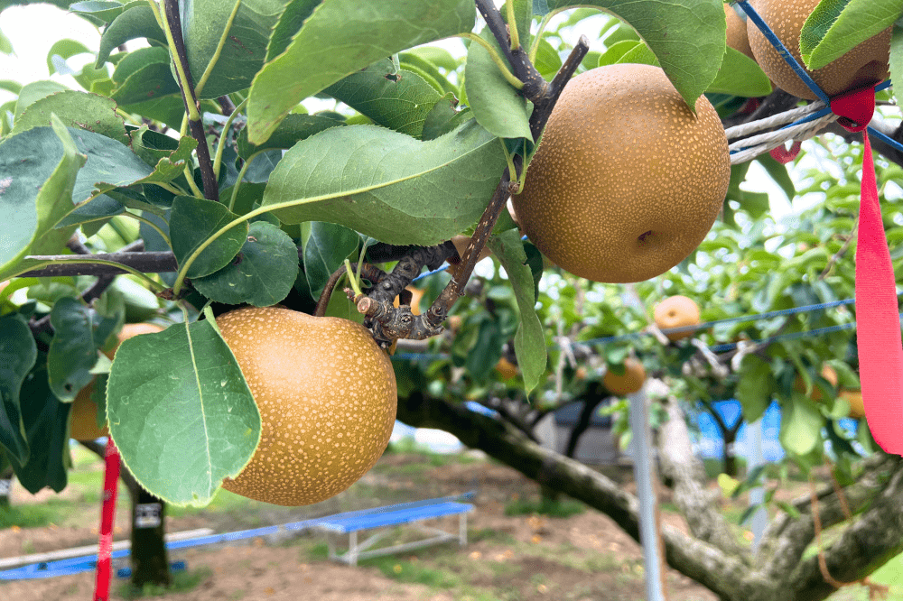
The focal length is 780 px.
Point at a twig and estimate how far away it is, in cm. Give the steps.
Pixel: (506, 184)
Opposite edges: (438, 325), (581, 35)
Apparent size = √((581 − 438)² + (325 − 35)²) = 323 px
True size ≈ 14.4 cm
Distance = focal length × true size / apparent size = 780 × 14.4 / 323 = 34.8 cm
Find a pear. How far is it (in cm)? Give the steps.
Pixel: (624, 176)
Opposite edges: (568, 270), (674, 89)
Apparent size = √((674 − 568)² + (270 − 89)²) = 210 px
True size ≈ 10.9 cm
Distance = focal length × true size / apparent size = 780 × 10.9 / 210 = 40.5 cm
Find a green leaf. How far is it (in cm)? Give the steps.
Pixel: (387, 182)
Opposite edges: (266, 186), (498, 179)
Apparent size = √((498 − 266)² + (186 − 179)²) = 232 px
True size ≈ 10.7 cm
Distance = focal length × true size / apparent size = 780 × 10.7 / 232 = 36.0 cm
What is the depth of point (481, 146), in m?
0.35
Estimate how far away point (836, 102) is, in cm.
45.3
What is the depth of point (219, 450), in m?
0.33
